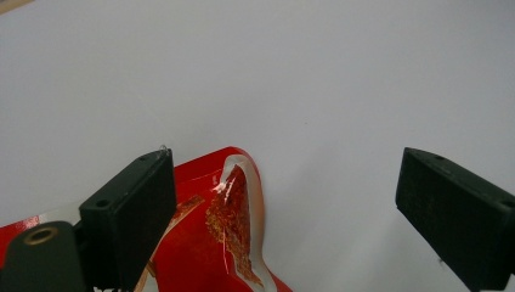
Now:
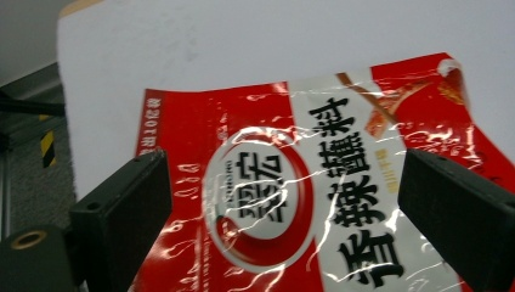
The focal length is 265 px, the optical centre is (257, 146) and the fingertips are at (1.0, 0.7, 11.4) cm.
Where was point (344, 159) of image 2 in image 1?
out of view
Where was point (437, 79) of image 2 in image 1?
[211, 195]
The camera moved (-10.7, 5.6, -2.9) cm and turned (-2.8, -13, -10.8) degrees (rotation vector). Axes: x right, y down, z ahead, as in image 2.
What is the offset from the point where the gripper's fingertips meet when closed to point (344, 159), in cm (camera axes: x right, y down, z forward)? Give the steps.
Match in image 1: out of view, so can't triangulate
Estimated depth ~ 15.6 cm
Right of the camera = (x - centre x) * depth / focal length = (344 - 257) * 15.6 / 265 = 5.1 cm
Down from the camera = (y - centre y) * depth / focal length = (159 - 146) * 15.6 / 265 = 0.8 cm
From the fingertips = (right, down, depth) - fingertips = (5.1, 0.8, 15.6) - (1.0, 0.7, 11.4) = (4.1, 0.1, 4.2) cm
Between the fingers? no
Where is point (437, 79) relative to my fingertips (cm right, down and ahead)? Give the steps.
Match in image 1: (211, 195)
Lens distortion: small
With the camera's turn undone = (211, 195) rotated by (2.8, 13, 10.8) degrees = (264, 177)
Shift in x = 264 - 437 = -173 px
Pixels from centre = 264 - 257 = 7 px
Depth = (focal length * move right - pixels from centre * move ahead) / shift = (265 * (-10.7) - 7 * (-2.9)) / (-173) = (-2835.5 - (-20.3)) / (-173) = -2815.2 / (-173) = 16.3 cm
Right of the camera = (x - centre x) * depth / focal length = (437 - 257) * 16.3 / 265 = 11.1 cm
Down from the camera = (y - centre y) * depth / focal length = (79 - 146) * 16.3 / 265 = -4.1 cm
From the fingertips = (right, down, depth) - fingertips = (11.1, -4.1, 16.3) - (1.0, 0.7, 11.4) = (10.1, -4.8, 4.9) cm
Between the fingers? no
